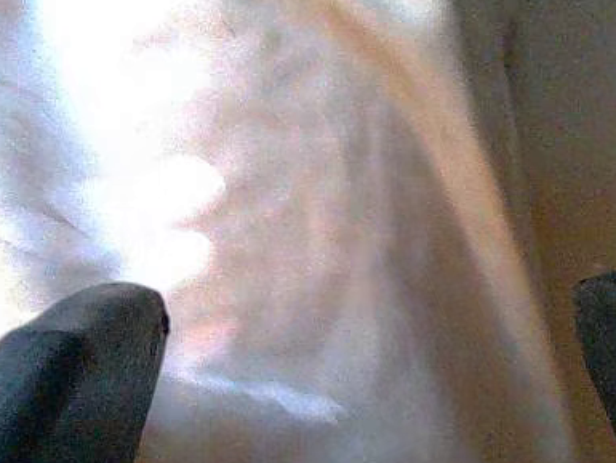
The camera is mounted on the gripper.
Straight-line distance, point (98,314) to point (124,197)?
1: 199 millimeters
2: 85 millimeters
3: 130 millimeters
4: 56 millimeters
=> 4
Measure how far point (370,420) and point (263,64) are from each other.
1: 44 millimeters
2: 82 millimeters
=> 2
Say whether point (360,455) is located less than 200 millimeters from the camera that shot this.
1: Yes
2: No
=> 1
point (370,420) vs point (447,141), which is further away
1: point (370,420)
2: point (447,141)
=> 2
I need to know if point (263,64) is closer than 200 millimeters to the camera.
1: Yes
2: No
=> 1
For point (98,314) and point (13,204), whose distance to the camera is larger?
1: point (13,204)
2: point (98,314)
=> 1
